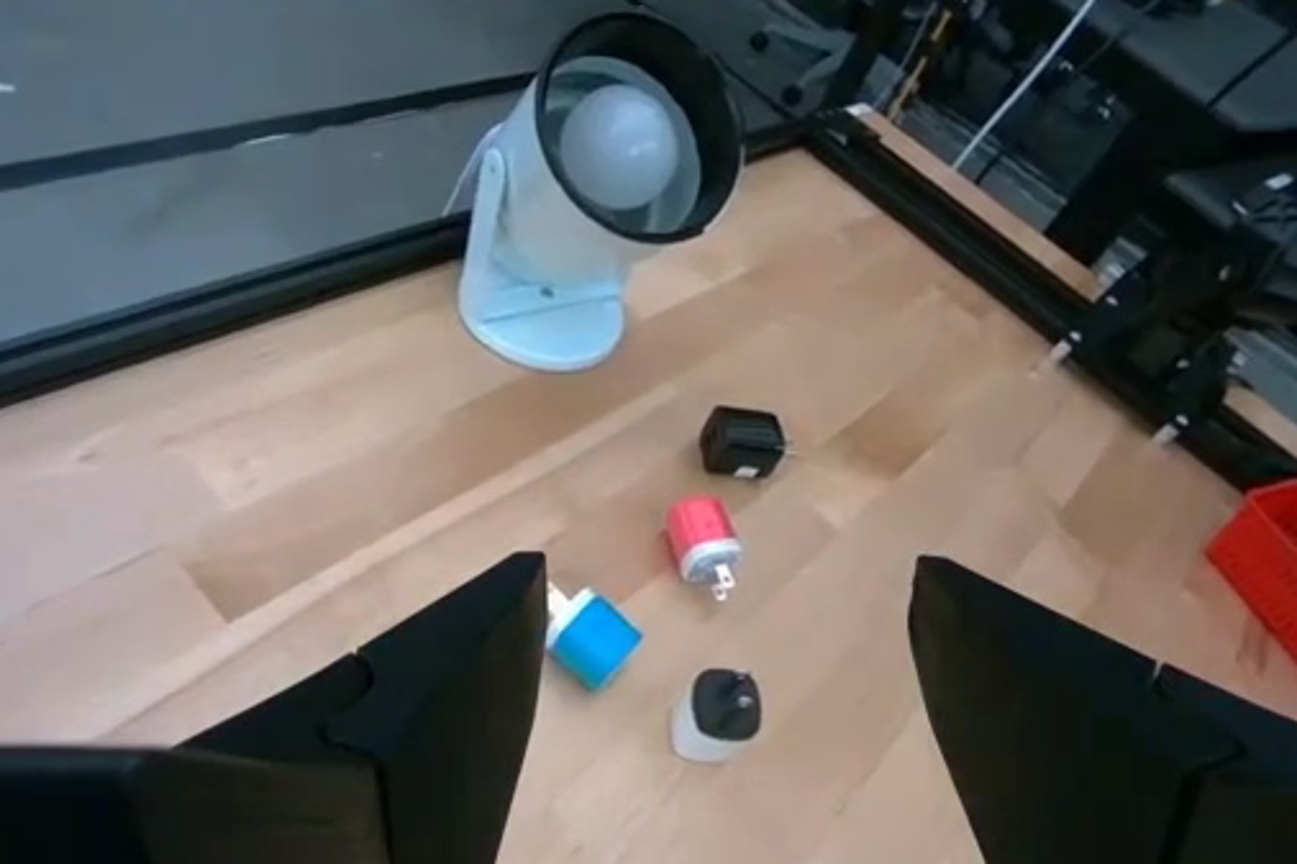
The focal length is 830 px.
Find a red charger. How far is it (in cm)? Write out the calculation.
Location: (706, 547)
Edges: (687, 497), (725, 598)
Size in the image = √((725 − 687)² + (598 − 497)²) = 108 px
Actual size ≈ 5.5 cm
Distance = focal length × actual size ÷ size in the image = 830 × 5.5 ÷ 108 = 42.3 cm
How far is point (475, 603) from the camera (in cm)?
8.7
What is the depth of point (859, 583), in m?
0.480
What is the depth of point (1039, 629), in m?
0.082
